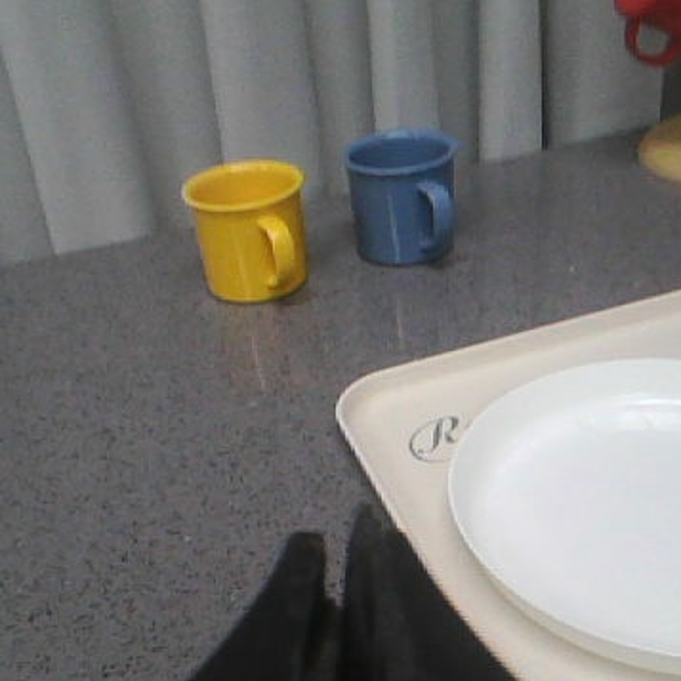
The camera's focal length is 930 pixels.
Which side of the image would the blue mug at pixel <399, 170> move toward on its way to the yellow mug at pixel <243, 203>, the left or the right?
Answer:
Left
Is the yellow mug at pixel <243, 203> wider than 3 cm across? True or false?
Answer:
True
